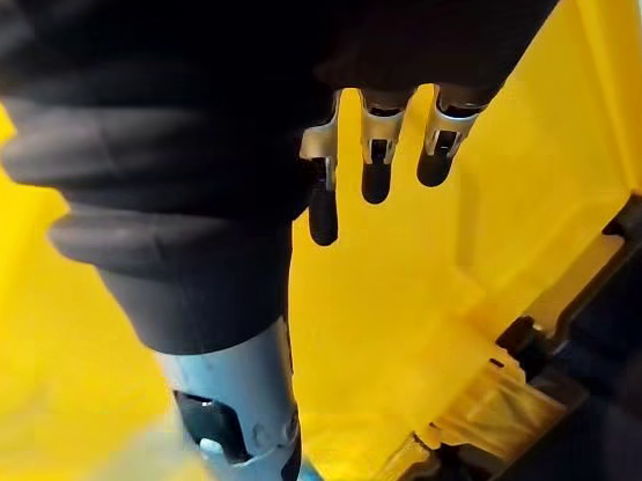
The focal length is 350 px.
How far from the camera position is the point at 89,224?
0.200 feet

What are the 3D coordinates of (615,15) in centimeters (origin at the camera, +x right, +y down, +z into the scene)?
(19.8, -15.1, 23.9)

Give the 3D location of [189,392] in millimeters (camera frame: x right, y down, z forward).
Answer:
(-30, 35, 78)

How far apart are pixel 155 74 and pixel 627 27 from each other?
32.0cm

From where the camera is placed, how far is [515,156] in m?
0.25

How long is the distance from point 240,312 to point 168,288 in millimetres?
15

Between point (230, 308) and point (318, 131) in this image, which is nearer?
point (230, 308)

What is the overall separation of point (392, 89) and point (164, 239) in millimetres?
61

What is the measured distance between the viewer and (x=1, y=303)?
0.19 m

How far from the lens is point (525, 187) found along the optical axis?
259mm

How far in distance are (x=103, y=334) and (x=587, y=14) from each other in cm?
36.7

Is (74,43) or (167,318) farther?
(167,318)

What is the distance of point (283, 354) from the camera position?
8.8 cm

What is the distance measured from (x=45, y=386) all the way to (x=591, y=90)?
0.40m

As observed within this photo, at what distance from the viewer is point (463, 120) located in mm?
129

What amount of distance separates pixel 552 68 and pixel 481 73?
0.21m

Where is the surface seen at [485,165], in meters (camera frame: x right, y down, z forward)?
(0.114, -0.052, 0.247)

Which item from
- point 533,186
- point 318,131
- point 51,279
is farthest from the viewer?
point 533,186

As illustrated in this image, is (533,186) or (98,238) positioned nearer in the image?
(98,238)

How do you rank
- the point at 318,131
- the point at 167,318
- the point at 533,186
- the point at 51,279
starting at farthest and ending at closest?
the point at 533,186, the point at 51,279, the point at 318,131, the point at 167,318

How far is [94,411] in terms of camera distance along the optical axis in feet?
0.72

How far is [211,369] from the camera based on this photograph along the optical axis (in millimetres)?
74

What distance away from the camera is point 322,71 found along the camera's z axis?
6.4cm
